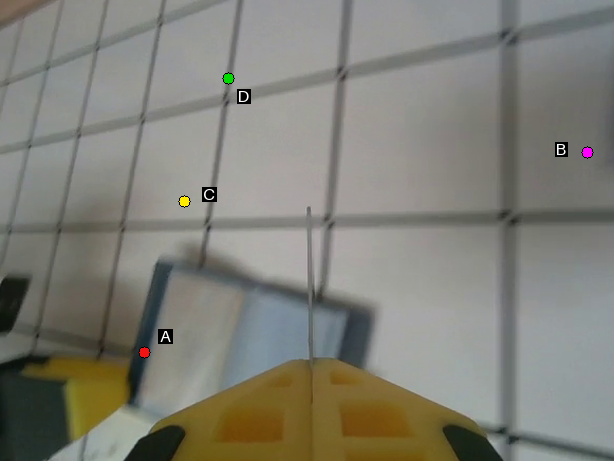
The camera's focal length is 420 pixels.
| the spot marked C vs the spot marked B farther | the spot marked C |
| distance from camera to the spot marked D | 33 centimetres |
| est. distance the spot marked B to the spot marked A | 28 centimetres |
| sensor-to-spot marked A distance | 28 centimetres |
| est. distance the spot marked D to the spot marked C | 10 centimetres |
